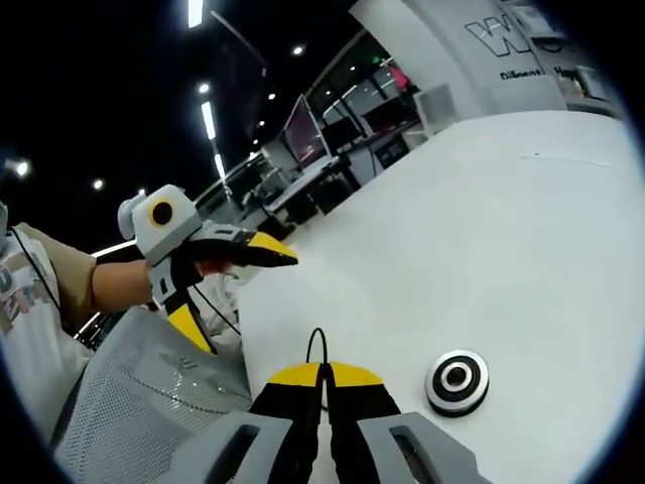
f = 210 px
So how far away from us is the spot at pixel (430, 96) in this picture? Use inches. 45.3 in
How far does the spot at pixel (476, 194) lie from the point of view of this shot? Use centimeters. 25.4 cm
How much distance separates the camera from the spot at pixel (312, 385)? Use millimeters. 75 mm
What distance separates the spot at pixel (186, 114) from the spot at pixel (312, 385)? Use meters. 3.212 m
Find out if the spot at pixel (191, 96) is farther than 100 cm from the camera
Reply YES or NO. YES
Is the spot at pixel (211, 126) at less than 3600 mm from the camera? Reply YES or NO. YES
